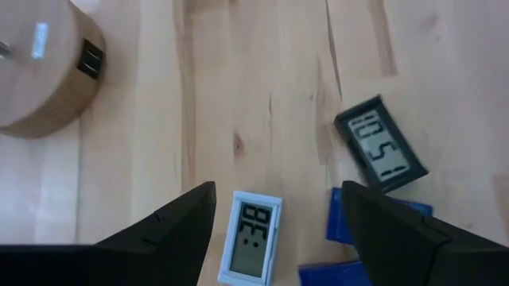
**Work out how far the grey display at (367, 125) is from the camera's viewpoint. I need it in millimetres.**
174 millimetres

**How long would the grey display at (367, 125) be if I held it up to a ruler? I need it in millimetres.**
45 millimetres

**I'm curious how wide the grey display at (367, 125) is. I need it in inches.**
0.8 inches

